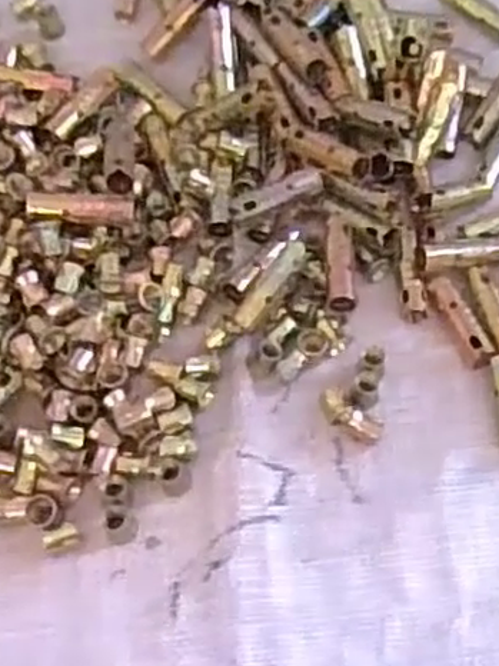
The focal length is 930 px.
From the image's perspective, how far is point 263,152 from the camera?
409 mm

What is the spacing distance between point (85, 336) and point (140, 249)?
47 millimetres

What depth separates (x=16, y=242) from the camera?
0.381 metres

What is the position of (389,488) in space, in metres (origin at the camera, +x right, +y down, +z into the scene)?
(0.052, 0.058, 0.341)

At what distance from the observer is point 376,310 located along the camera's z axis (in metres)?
0.380

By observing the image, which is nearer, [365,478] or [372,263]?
[365,478]

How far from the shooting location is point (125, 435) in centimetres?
35.0

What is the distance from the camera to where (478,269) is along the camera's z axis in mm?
373

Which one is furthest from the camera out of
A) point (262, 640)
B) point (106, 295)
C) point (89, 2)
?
point (89, 2)

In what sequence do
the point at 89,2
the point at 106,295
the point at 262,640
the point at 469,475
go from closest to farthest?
the point at 262,640
the point at 469,475
the point at 106,295
the point at 89,2

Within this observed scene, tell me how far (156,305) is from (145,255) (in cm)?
2.6

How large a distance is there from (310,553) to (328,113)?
190 millimetres

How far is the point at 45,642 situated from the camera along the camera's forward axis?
32.0 centimetres

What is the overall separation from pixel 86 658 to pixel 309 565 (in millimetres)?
83

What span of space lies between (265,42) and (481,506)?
0.743ft

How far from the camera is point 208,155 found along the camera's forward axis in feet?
1.335

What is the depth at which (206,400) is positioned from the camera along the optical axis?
359 mm

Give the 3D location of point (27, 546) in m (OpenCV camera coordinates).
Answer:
(-0.080, 0.078, 0.339)

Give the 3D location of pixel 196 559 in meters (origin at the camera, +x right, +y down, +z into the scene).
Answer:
(-0.019, 0.081, 0.329)

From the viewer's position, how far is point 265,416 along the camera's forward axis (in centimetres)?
35.8

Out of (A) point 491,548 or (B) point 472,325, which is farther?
(B) point 472,325

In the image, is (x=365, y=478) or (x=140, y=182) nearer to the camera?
(x=365, y=478)

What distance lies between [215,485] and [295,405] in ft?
0.152
